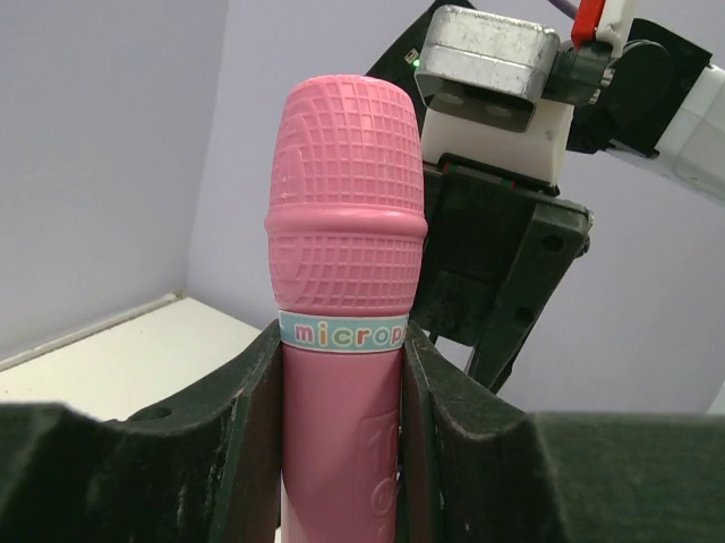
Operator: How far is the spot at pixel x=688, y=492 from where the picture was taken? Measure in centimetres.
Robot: 3.0 centimetres
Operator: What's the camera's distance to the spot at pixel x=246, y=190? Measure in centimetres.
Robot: 79.1 centimetres
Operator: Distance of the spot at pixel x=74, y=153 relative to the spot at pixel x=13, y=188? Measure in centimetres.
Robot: 8.4 centimetres
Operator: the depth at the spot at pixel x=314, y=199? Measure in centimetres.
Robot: 10.6 centimetres
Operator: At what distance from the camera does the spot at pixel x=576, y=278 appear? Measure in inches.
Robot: 26.0 inches
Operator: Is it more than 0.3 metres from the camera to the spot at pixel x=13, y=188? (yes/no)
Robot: yes
